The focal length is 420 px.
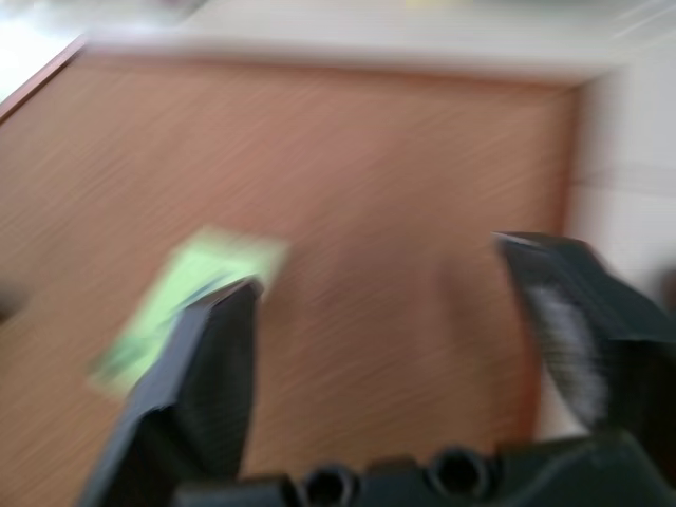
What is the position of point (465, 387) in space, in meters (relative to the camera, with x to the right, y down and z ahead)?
(0.045, 0.045, 0.141)

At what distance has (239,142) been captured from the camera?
0.222 metres

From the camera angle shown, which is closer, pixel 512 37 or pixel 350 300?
pixel 350 300

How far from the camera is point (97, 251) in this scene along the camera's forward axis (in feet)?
0.635

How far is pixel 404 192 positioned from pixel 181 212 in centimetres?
10.6

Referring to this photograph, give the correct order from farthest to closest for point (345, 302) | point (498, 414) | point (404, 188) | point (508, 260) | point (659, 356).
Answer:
point (404, 188) → point (345, 302) → point (498, 414) → point (508, 260) → point (659, 356)

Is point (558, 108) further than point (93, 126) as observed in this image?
No

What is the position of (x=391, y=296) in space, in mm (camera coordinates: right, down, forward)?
(23, 17, 163)

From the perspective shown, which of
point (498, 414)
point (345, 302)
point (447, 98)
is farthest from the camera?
point (447, 98)

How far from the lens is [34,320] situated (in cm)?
17.8

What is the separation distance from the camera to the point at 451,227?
0.579 ft

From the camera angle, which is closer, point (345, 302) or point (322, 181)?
point (345, 302)

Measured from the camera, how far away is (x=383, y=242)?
177mm

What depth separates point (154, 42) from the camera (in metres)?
0.294

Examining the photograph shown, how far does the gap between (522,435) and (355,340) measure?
6.2cm

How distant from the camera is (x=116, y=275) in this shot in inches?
7.24

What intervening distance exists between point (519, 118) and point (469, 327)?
12.0 centimetres

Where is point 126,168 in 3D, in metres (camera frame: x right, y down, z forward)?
(-0.111, -0.046, 0.223)

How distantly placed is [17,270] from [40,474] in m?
0.098

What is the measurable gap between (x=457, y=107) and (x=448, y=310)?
0.392 feet

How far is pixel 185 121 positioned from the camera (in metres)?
0.238

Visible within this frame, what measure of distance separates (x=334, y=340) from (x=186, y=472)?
92 millimetres

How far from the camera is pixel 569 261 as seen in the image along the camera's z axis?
0.246ft
